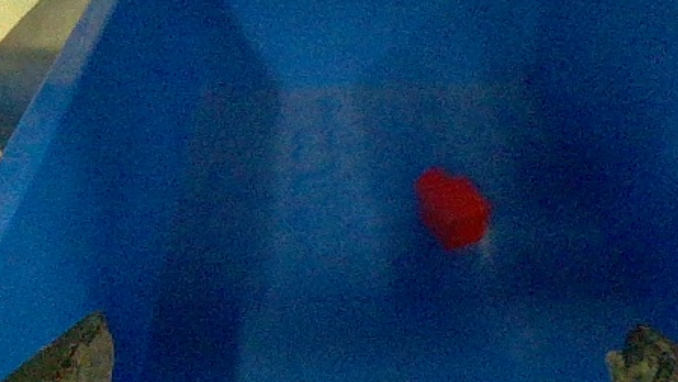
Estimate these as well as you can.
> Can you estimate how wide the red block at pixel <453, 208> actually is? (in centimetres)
6.4
